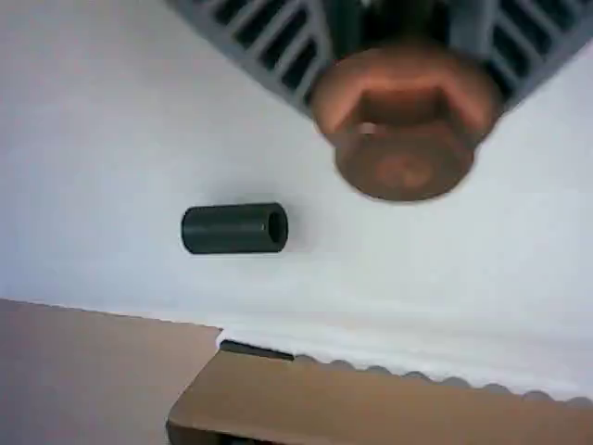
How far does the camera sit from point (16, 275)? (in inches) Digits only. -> 8.9
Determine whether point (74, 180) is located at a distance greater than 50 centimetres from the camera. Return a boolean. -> false
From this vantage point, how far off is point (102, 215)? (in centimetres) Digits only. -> 23.8
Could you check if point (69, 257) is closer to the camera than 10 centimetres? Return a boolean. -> false
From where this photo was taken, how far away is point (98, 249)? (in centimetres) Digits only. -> 23.6
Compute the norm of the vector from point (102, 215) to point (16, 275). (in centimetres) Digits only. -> 5.4
